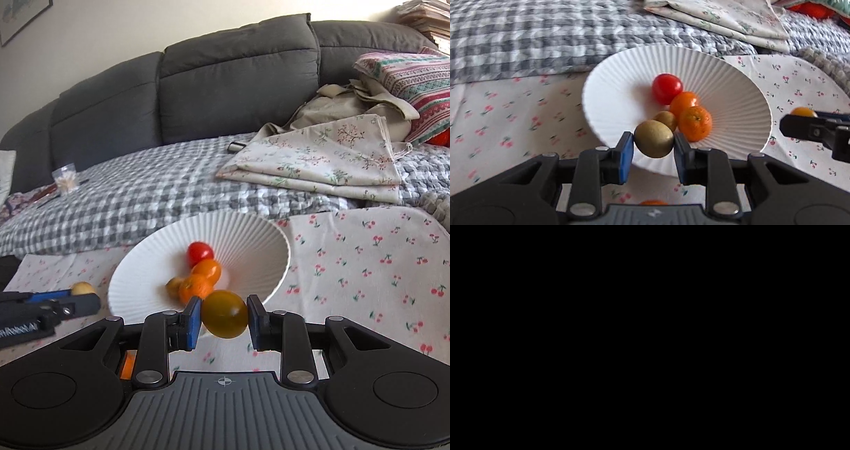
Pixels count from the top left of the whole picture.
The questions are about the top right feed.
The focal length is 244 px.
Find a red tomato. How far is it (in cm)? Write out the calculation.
Position in the image: (666, 88)
Endpoints: (655, 99), (676, 76)
Apparent span = √((676 - 655)² + (99 - 76)²) = 31 px
Physical span ≈ 3.9 cm
Distance = focal length × physical span / apparent span = 244 × 3.9 / 31 = 30.7 cm
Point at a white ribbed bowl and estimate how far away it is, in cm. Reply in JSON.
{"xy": [624, 73], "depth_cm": 31.5}
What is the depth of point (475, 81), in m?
0.289
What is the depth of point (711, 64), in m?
0.347
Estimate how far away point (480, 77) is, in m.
0.288
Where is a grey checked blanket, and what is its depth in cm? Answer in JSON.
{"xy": [527, 24], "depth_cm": 33.2}
